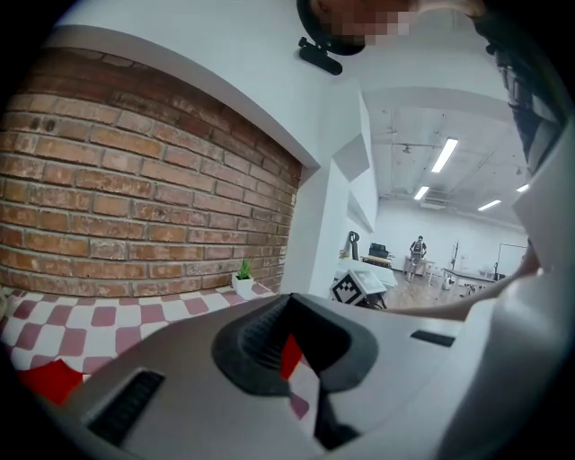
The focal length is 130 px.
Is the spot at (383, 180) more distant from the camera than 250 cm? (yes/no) yes
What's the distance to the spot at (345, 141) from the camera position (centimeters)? 63.9
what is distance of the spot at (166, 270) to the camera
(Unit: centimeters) 33.5
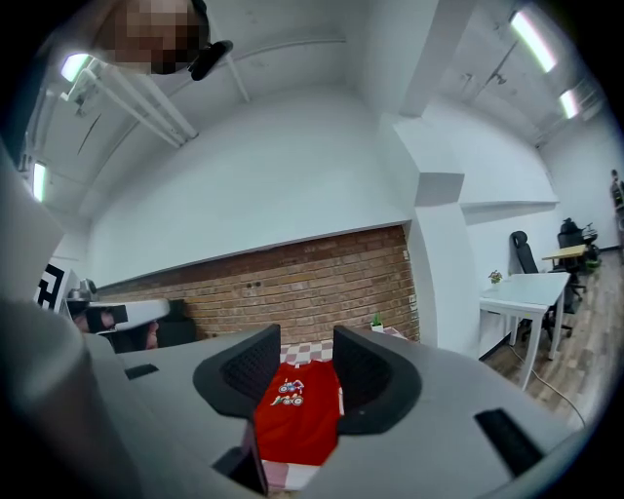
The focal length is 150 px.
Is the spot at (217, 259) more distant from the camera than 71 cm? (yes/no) yes
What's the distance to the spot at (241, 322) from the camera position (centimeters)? 96.1
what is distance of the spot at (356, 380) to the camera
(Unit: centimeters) 7.4
